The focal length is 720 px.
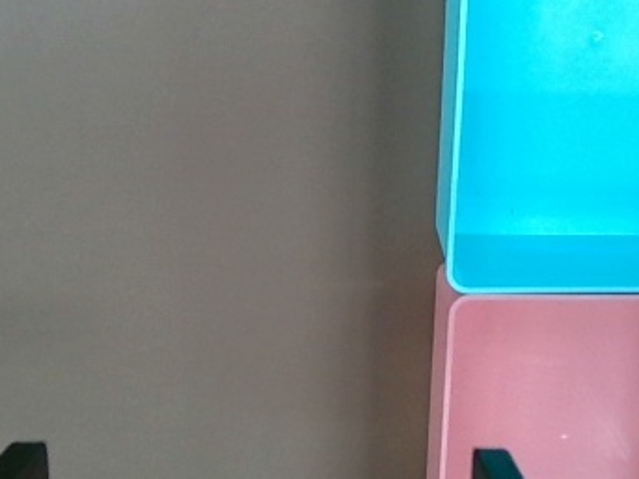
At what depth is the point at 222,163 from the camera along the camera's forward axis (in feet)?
1.774

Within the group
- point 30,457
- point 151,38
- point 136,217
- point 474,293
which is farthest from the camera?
point 136,217

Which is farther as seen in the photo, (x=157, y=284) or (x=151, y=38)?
(x=157, y=284)

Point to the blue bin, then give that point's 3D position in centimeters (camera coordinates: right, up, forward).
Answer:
(626,66), at (22.7, 12.8, 52.5)

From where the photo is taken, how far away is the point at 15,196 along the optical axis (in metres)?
0.546

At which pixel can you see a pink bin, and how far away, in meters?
[608,442], 0.613 meters

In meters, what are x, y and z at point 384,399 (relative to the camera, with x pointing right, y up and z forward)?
(0.053, -0.131, 0.601)

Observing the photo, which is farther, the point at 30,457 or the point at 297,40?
the point at 297,40

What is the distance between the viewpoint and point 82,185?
0.544 meters

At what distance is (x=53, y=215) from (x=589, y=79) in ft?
1.368

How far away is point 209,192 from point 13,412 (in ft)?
0.822

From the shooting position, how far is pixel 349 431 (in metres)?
0.608

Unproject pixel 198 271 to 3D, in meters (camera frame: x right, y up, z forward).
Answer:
(-0.095, -0.024, 0.565)

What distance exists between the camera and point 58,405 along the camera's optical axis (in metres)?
0.597

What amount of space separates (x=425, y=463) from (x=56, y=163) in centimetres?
38.6

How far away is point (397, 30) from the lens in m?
0.515

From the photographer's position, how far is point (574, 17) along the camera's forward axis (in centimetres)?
51.5

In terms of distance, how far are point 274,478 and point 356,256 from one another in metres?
0.208

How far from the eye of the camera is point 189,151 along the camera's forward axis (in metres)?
0.538
